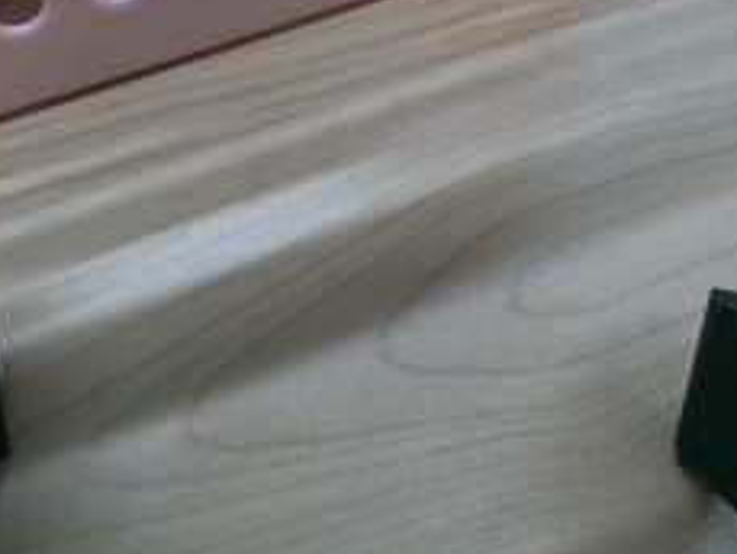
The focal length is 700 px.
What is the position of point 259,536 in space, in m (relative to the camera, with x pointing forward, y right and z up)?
(0.088, -0.014, -0.034)

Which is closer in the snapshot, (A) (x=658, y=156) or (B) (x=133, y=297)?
(B) (x=133, y=297)

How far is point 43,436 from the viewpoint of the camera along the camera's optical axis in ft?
0.29

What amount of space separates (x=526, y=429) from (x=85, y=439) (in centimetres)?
6.1

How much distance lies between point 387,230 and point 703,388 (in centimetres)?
4.8

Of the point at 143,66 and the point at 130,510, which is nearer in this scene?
the point at 130,510

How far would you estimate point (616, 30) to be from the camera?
0.14 m

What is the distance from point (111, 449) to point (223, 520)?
0.02 meters

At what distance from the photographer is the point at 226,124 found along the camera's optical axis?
0.12m

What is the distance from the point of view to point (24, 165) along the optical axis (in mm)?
108

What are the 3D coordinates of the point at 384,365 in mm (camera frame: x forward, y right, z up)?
(100, 2, -13)

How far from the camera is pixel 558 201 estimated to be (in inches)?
4.58

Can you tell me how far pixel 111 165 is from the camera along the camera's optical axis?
11.0 cm

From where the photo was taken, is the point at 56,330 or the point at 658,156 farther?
the point at 658,156

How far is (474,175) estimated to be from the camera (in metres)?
0.12

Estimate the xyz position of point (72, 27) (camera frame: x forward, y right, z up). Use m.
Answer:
(0.101, -0.044, 0.038)

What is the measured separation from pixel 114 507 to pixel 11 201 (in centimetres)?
5.1

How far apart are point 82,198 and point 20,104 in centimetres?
1.9

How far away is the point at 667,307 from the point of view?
110 millimetres

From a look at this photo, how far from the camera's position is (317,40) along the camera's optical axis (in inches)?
4.97

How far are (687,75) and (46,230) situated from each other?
11.2 cm
